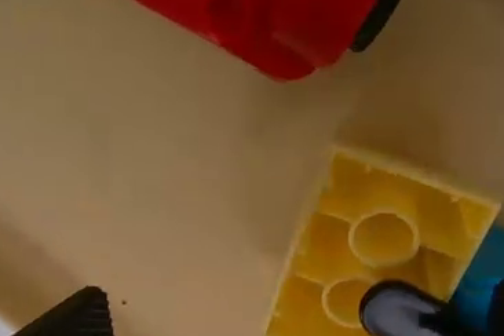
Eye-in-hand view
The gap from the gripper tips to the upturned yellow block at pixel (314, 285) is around 0.02 m.
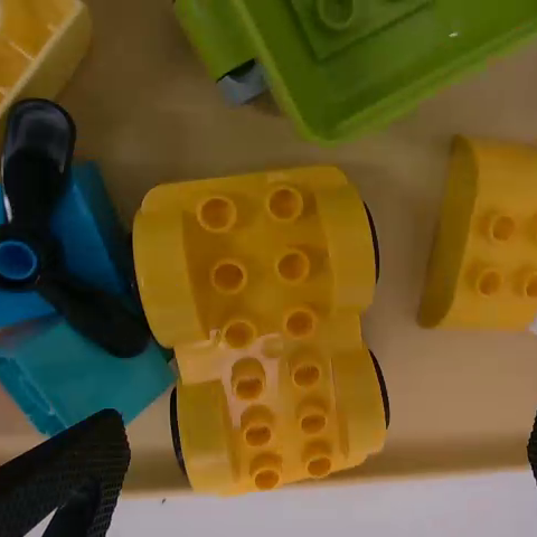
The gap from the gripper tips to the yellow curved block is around 0.08 m.
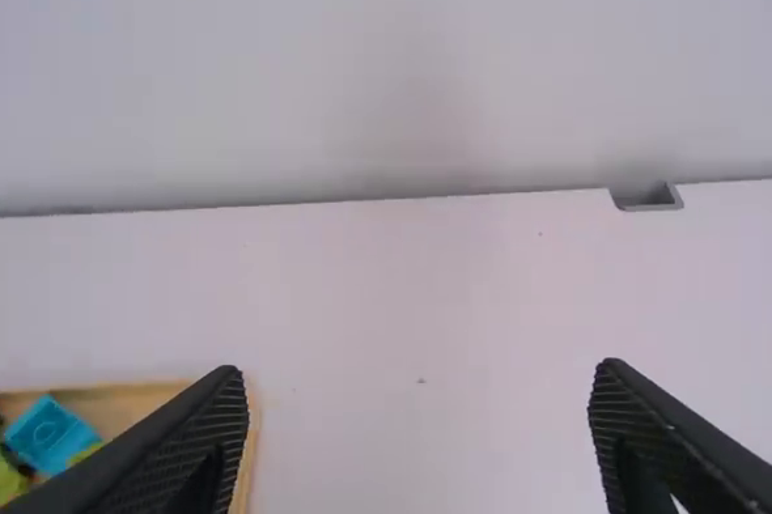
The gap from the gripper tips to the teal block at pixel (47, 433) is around 0.36 m.
